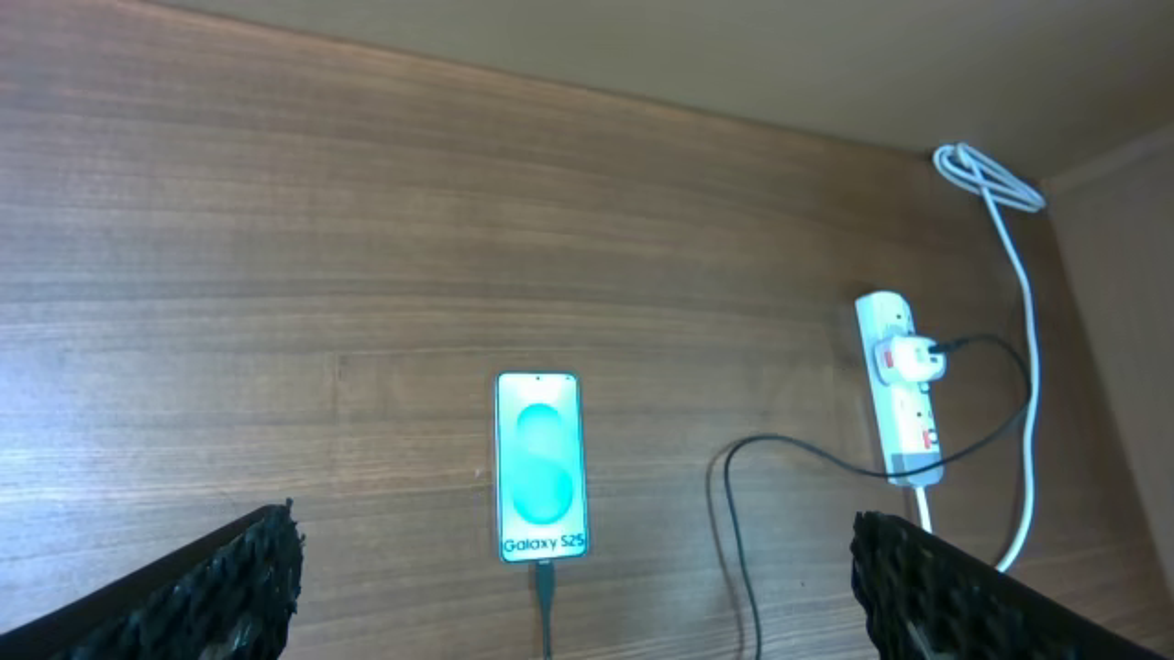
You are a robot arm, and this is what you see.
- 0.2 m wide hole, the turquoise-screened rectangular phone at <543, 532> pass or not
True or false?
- True
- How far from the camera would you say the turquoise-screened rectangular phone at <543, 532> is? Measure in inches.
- 18.1 in from the camera.
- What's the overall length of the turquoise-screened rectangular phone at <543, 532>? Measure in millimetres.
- I'd guess 144 mm.
